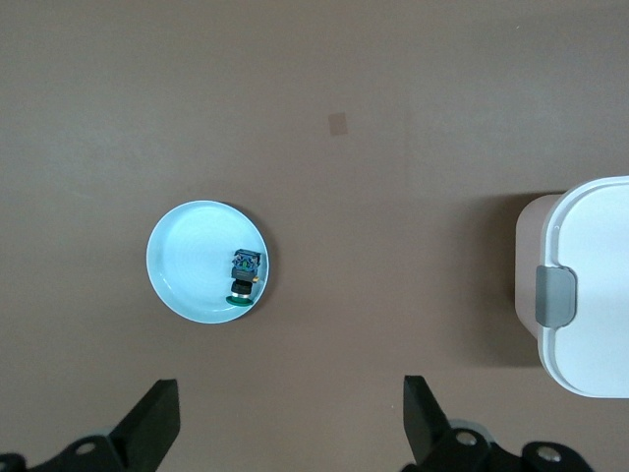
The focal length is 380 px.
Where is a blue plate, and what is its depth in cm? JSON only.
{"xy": [188, 261], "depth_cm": 57.7}
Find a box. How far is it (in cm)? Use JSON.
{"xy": [591, 286], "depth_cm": 39.5}
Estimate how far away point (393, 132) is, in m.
0.528
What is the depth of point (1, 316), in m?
0.621
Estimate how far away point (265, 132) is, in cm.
54.2
